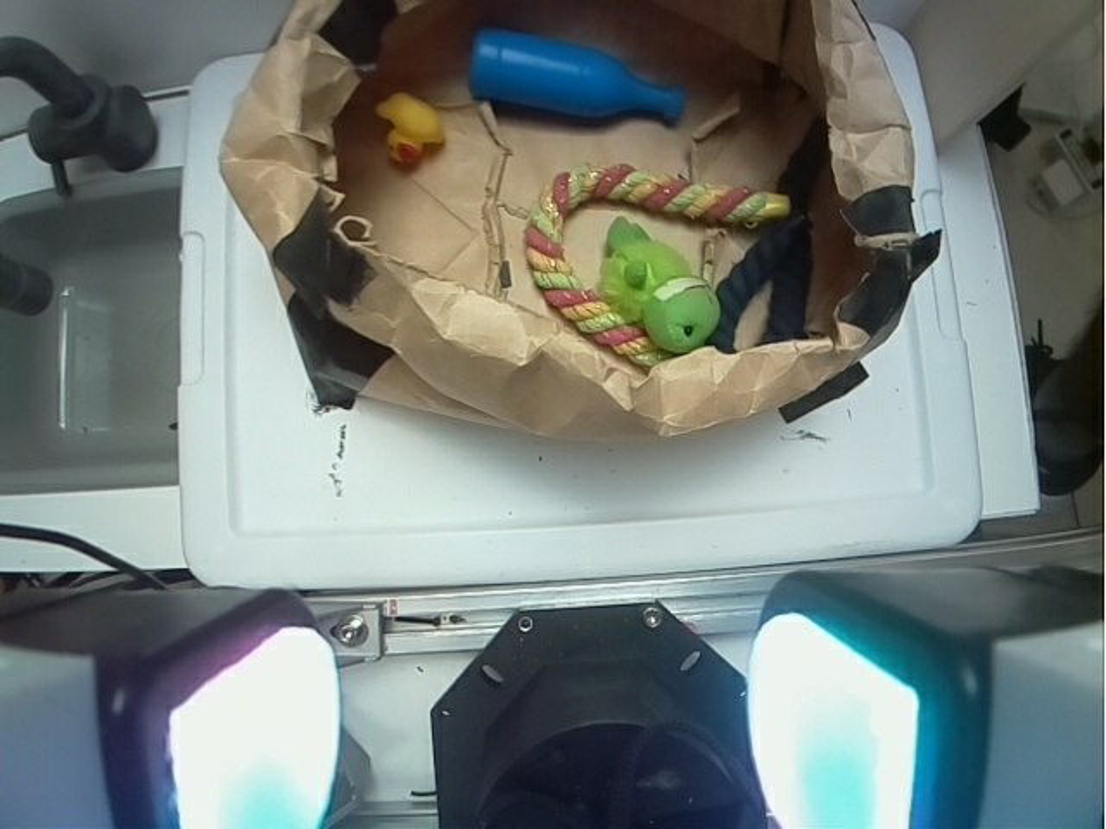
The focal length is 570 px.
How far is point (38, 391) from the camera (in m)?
0.288
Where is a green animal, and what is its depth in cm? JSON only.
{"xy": [647, 280], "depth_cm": 28.0}
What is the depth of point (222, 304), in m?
0.288
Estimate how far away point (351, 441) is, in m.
0.285
